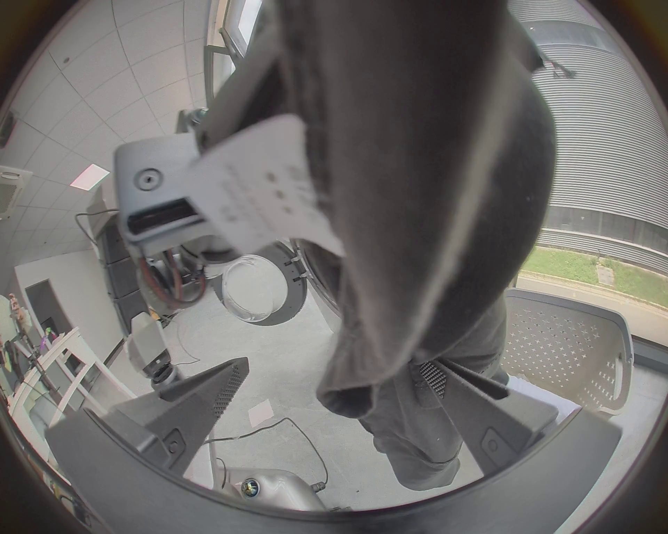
How far into the scene is the surface at (279, 272), counting from the camera in cm? Spell it out.
=> seventy-one centimetres
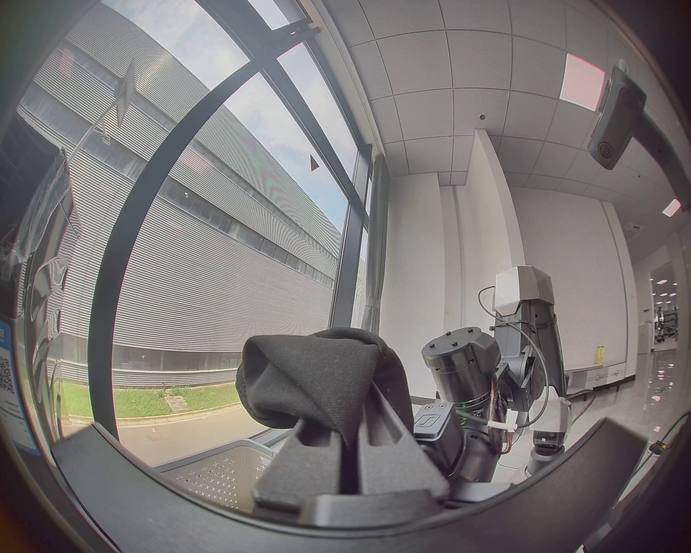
How far into the scene is the surface at (292, 291), counting from the camera in cm? Spell it out.
=> one hundred thirteen centimetres
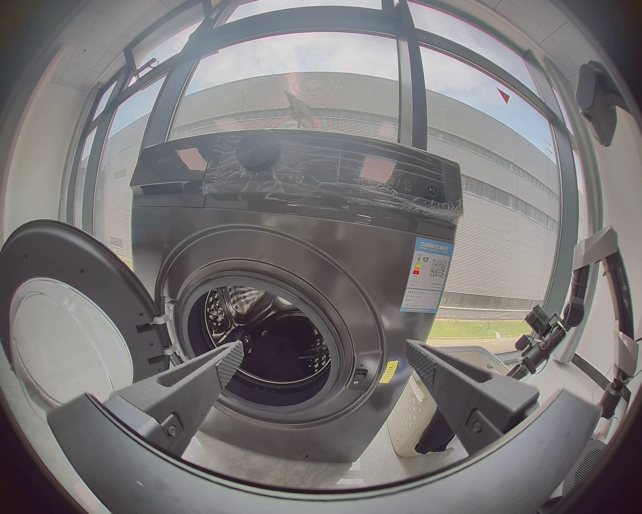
How far into the scene is the surface at (256, 162), counting from the camera in cm? Spell it out.
=> twenty-one centimetres
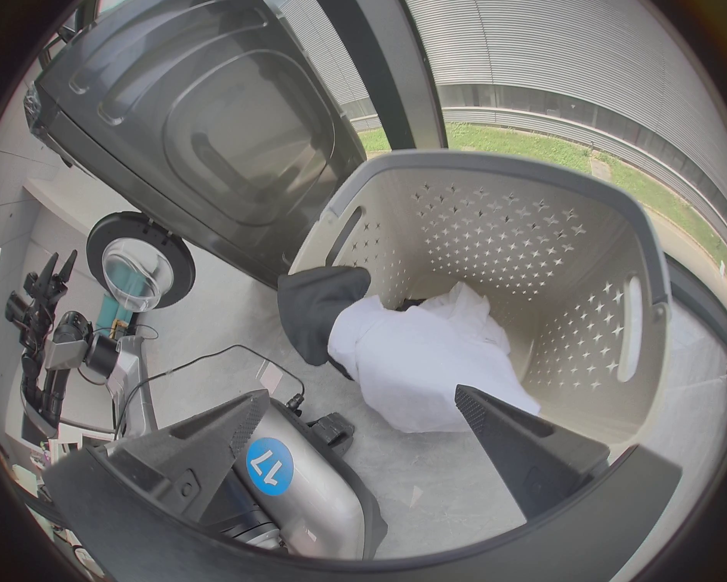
How far into the scene is the black garment at (317, 302), counting from the camera in cm? Spell it out.
=> twenty centimetres
